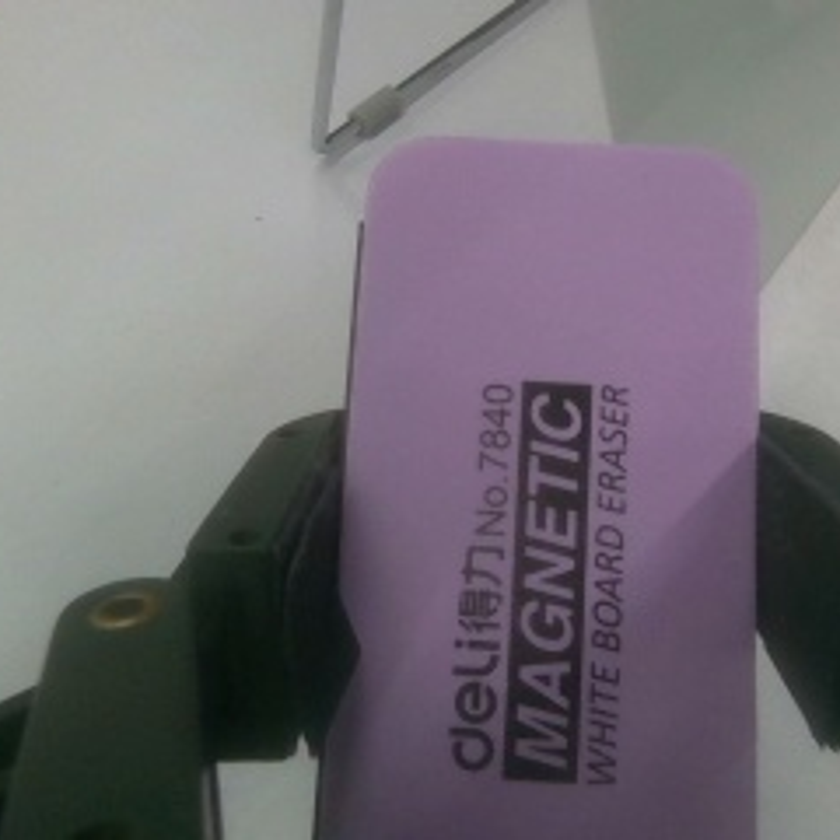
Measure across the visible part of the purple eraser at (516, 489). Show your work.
Actual size ~ 4.5 cm
Endpoints: (344, 489), (754, 489)
Size in pixels = 754 - 344 = 410 px
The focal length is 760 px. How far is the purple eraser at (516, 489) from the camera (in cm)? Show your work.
Distance = focal length * actual size / size in pixels = 760 * 4.5 / 410 = 8.3 cm
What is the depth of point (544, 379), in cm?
8.3
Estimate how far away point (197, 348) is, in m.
0.215
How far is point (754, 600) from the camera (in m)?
0.082
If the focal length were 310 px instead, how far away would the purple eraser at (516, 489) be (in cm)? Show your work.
Distance = focal length * actual size / size in pixels = 310 * 4.5 / 410 = 3.4 cm
